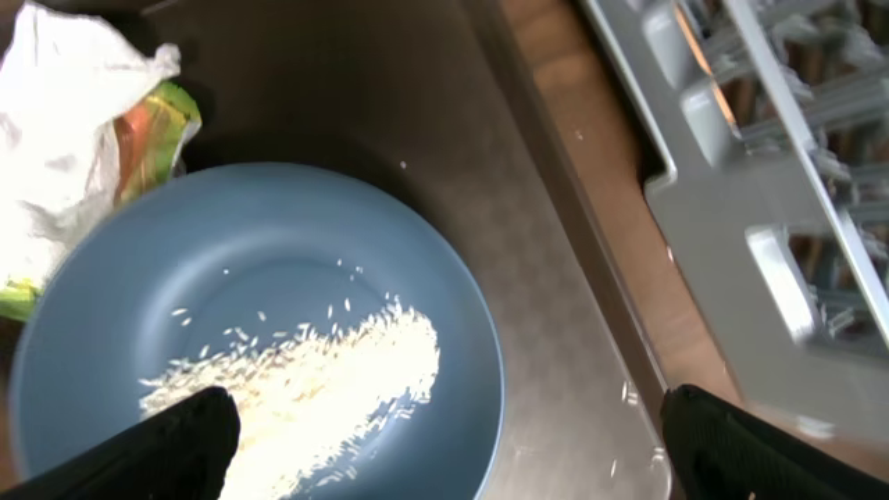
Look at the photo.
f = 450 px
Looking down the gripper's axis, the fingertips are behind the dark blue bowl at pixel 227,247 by 0.13m.
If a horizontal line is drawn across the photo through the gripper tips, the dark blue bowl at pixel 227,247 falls above it.
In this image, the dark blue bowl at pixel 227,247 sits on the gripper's left.
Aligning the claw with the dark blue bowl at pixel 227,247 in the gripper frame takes 0.11m left and 0.03m down.
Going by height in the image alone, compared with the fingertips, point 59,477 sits lower.
